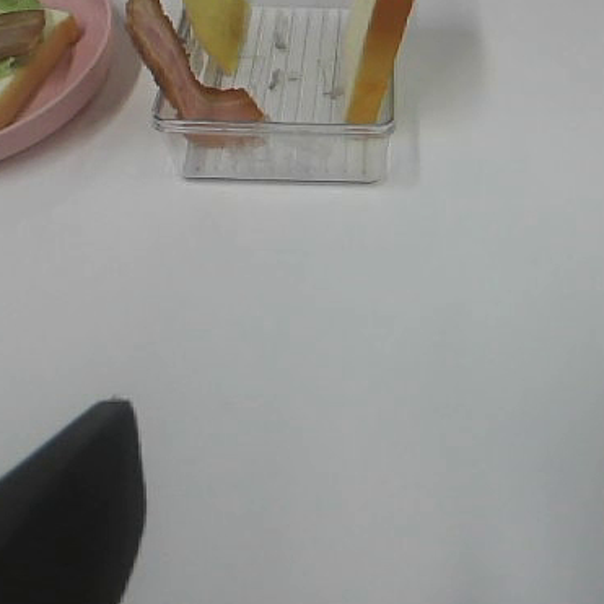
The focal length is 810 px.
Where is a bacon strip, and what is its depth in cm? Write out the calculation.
Position in the image: (152, 35)
Opposite edges: (126, 11), (229, 121)
Apparent size = √((229 - 126)² + (121 - 11)²) = 151 px
Actual size ≈ 7.9 cm
Depth = focal length × actual size / apparent size = 810 × 7.9 / 151 = 42.4 cm
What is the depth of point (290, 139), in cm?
44.7
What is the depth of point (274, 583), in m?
0.332
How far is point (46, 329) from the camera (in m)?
0.410
